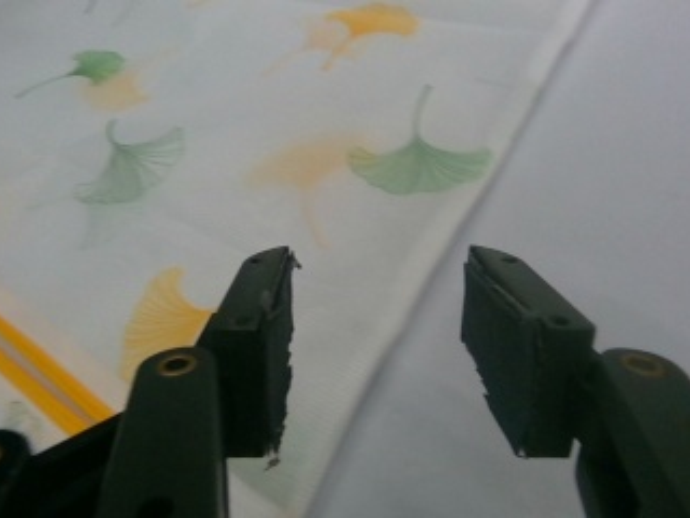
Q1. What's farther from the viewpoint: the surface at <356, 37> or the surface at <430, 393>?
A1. The surface at <356, 37> lies farther out.

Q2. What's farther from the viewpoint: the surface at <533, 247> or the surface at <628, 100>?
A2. The surface at <628, 100> lies farther out.

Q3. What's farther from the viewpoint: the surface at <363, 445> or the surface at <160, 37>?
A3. The surface at <160, 37> lies farther out.

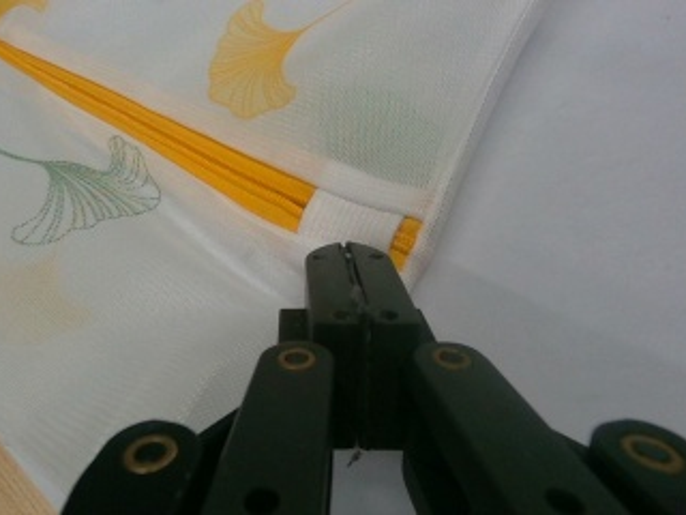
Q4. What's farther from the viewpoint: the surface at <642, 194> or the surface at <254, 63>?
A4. The surface at <254, 63> lies farther out.

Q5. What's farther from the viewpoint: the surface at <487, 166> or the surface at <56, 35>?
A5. The surface at <56, 35> lies farther out.

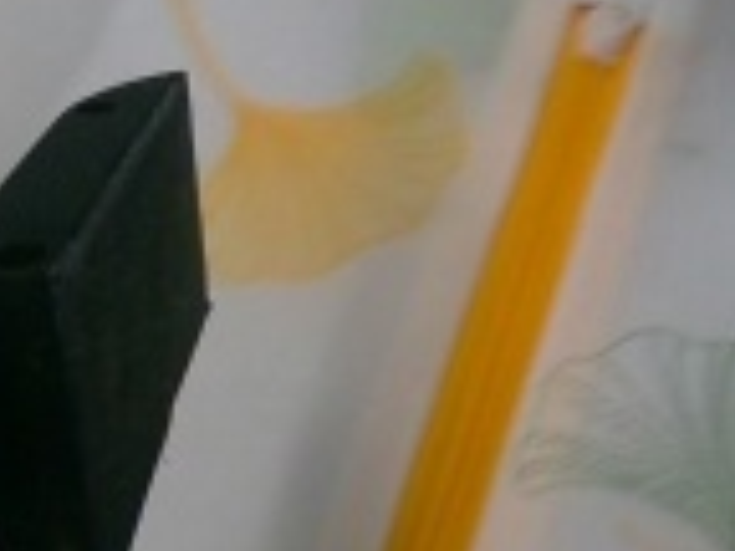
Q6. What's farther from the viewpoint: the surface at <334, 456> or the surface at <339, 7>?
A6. The surface at <339, 7> lies farther out.

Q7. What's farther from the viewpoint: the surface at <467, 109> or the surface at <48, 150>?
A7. The surface at <467, 109> lies farther out.

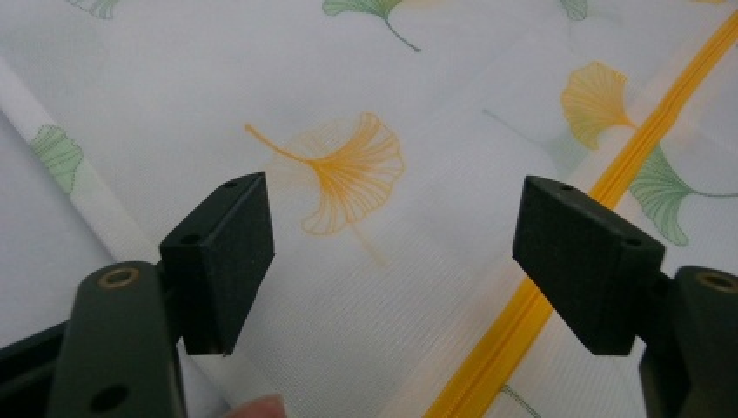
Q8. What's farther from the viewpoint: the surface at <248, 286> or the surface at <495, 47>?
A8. The surface at <495, 47> lies farther out.

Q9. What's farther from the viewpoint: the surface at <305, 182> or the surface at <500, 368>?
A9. The surface at <305, 182> lies farther out.

